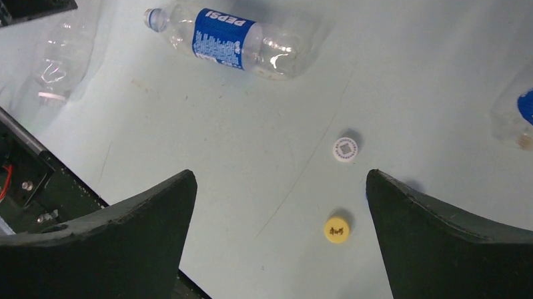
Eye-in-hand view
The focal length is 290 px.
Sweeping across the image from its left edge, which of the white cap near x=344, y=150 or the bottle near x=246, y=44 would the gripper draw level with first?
the bottle
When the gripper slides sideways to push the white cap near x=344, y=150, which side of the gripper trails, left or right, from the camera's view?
left
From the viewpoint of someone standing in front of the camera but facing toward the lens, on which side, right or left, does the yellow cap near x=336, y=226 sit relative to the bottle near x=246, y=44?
left
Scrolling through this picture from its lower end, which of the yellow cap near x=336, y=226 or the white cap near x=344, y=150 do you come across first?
the yellow cap
